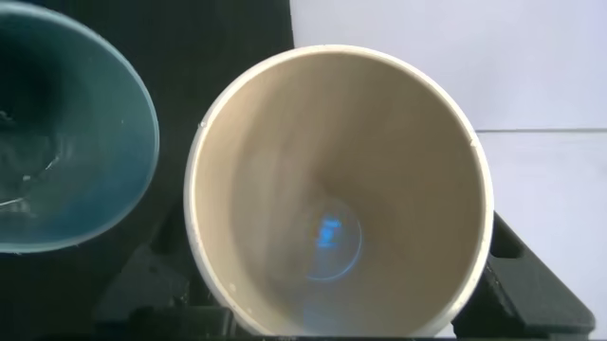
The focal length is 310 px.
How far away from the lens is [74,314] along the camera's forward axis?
0.189m

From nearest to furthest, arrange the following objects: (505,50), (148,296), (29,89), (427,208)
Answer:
1. (148,296)
2. (427,208)
3. (29,89)
4. (505,50)

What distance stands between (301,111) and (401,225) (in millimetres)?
55

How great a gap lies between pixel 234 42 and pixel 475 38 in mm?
271

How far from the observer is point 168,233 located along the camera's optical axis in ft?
0.271

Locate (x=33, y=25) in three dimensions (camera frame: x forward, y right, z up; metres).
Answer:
(0.094, -0.083, 0.046)

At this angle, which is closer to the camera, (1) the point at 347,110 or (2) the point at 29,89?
(1) the point at 347,110

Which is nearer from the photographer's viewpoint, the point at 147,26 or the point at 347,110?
the point at 347,110

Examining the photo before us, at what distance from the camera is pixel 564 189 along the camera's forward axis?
0.368 metres

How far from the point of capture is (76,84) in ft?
0.410

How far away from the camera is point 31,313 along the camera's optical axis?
172 mm

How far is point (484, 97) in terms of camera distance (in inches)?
14.46

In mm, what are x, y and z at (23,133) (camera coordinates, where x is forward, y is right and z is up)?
(149, -136, 20)

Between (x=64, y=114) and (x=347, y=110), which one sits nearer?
(x=347, y=110)

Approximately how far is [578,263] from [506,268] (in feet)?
1.476

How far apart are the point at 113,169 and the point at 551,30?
1.385 ft

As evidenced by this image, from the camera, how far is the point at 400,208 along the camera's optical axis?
0.368 ft

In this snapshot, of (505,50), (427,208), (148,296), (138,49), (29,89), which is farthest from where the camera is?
(505,50)

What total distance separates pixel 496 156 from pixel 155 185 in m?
0.389

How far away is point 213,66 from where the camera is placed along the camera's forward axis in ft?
0.945

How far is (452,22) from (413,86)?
341 millimetres

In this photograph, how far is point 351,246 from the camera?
137mm

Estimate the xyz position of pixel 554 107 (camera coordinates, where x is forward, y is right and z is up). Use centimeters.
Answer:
(34.4, 28.6, 7.5)
